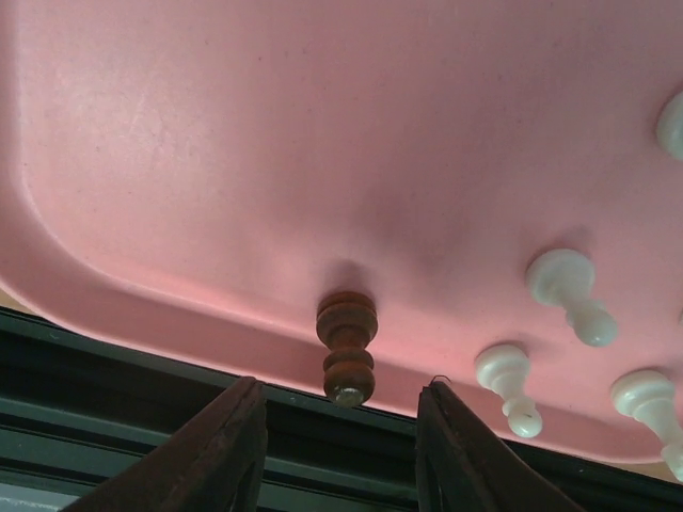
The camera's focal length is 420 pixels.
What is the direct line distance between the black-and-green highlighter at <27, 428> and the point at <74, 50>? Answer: I can't see the black-and-green highlighter here.
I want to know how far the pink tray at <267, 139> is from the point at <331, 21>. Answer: I get 1.0 in.
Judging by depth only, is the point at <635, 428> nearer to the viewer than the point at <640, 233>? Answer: no
